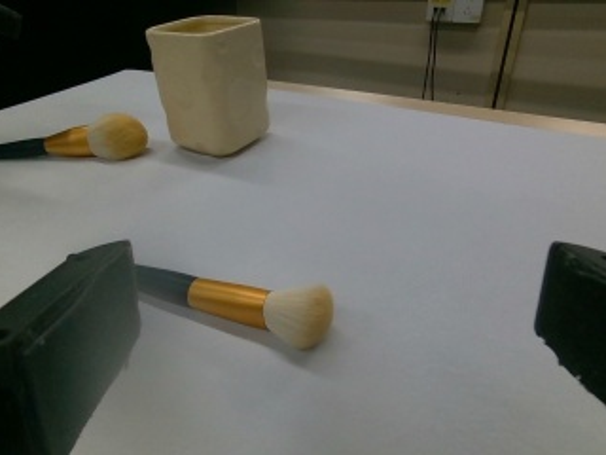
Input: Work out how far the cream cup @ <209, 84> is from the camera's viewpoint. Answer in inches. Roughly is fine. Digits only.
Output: 13
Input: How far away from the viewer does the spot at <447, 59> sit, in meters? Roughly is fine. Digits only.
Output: 1.39
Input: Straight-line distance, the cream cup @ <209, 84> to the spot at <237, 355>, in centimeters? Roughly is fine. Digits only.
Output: 23
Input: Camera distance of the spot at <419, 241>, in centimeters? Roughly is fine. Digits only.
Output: 27
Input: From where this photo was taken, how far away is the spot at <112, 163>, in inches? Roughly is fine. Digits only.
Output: 15
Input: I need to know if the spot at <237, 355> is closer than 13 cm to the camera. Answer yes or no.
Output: No.
